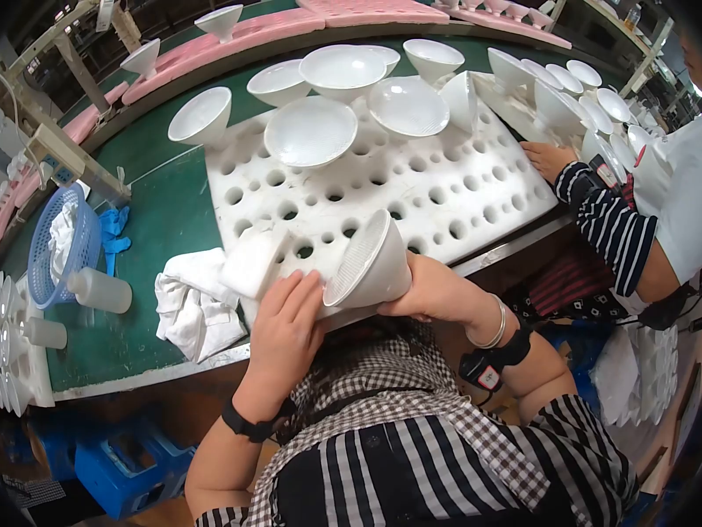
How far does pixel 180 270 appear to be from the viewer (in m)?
0.326

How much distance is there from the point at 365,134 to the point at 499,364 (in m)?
0.393

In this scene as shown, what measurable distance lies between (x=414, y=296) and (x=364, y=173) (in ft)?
0.684

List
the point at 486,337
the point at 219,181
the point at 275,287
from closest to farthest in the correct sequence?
the point at 486,337 < the point at 275,287 < the point at 219,181

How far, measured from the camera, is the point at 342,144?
0.298 metres

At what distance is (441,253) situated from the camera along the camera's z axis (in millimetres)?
356

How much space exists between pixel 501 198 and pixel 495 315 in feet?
0.720

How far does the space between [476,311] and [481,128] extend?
364 mm

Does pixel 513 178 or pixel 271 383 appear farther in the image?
pixel 513 178

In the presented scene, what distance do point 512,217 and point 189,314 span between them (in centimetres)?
51.3

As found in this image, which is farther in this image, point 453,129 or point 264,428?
point 453,129

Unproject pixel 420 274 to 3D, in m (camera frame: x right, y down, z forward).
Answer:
(0.075, 0.012, 0.285)

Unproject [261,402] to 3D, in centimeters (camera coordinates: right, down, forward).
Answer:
(-10.2, 16.0, 26.9)

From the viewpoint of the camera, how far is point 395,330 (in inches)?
20.56

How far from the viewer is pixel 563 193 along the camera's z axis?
0.322m

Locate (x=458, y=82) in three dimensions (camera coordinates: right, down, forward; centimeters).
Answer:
(17.3, -28.6, 33.2)

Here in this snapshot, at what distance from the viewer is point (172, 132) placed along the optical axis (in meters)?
0.319

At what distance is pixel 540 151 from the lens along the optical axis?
36.3 centimetres

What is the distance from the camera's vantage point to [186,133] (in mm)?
317

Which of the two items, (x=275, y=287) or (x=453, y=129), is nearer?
(x=275, y=287)

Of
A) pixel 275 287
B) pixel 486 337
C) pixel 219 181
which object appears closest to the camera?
pixel 486 337

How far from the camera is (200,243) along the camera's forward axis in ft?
1.268

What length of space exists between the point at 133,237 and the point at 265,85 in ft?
1.200
